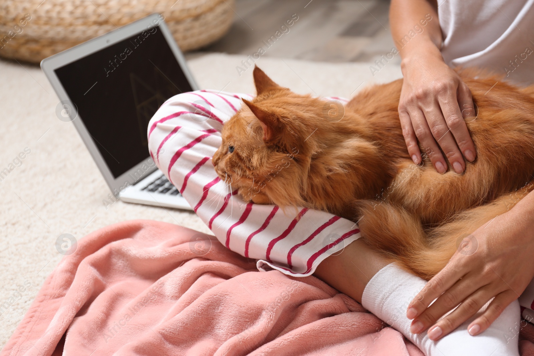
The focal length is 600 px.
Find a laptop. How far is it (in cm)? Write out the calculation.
Position in the image: (122, 103)
Opposite edges: (114, 30), (135, 201)
Span in pixels = √((135 − 114)² + (201 − 30)²) = 172 px
True span ≈ 25.0 cm
Distance = focal length × true span / span in pixels = 600 × 25.0 / 172 = 87.2 cm
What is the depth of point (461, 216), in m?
0.564
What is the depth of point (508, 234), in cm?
51.7
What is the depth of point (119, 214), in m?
0.830
